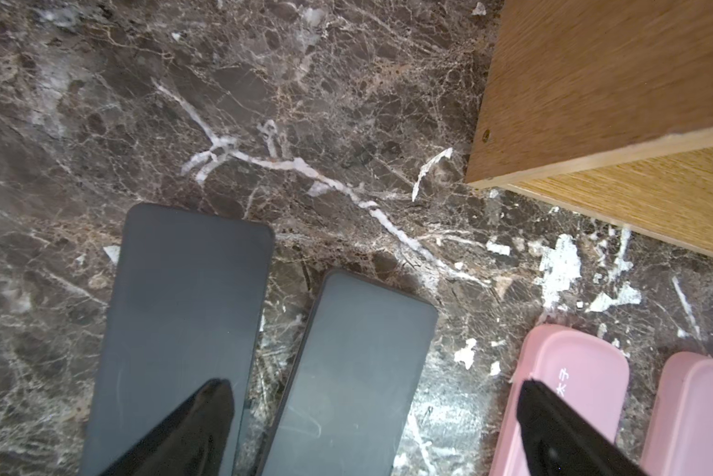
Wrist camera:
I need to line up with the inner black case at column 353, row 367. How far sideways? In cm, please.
1.1 to the left
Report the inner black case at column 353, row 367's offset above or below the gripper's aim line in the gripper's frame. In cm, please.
5.3 down
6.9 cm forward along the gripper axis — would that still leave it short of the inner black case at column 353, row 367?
no
